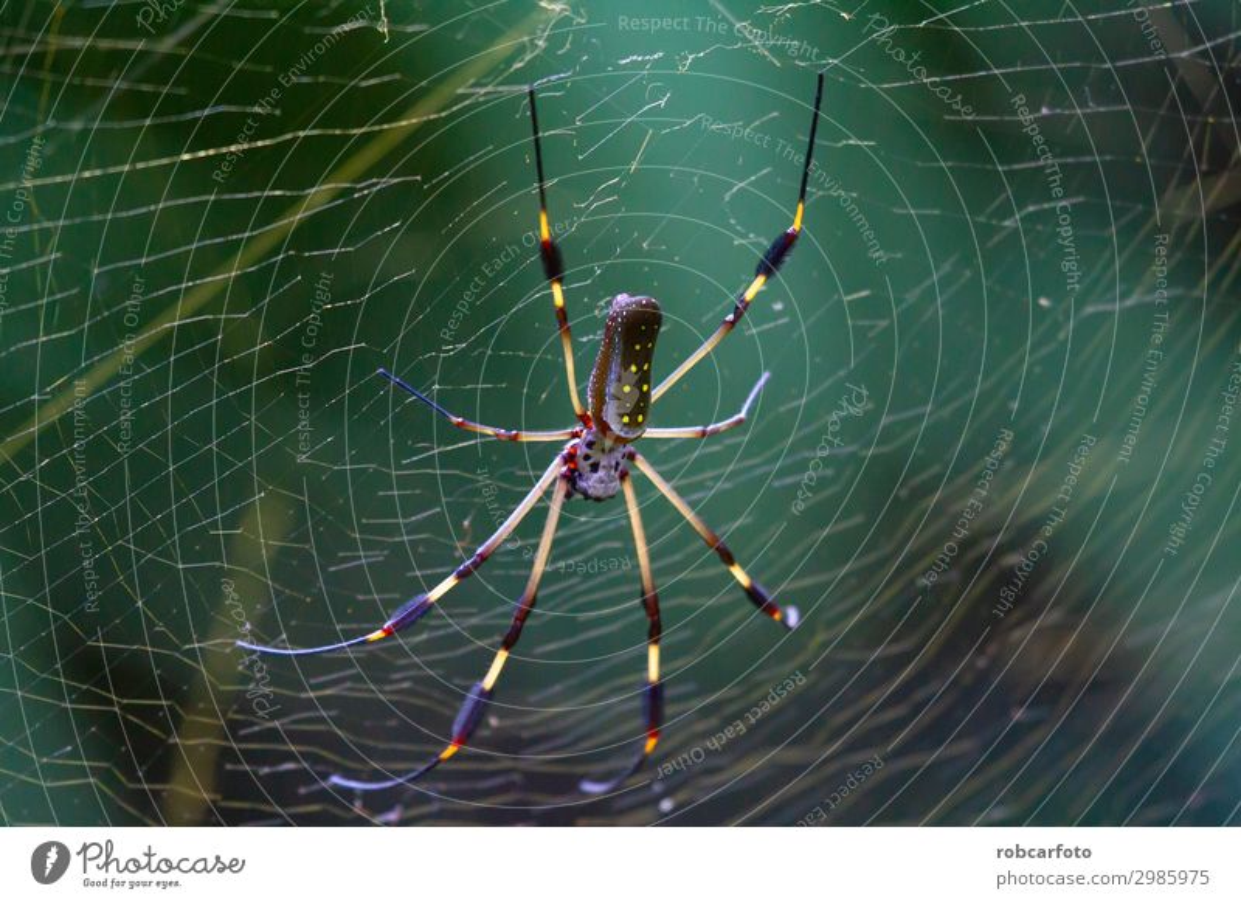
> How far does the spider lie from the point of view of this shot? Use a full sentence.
The spider lies at roughly 212 mm from the camera.
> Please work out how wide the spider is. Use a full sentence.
The spider is approximately 67 mm in width.
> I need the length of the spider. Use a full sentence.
The real-world length of the spider comes to approximately 114 mm.
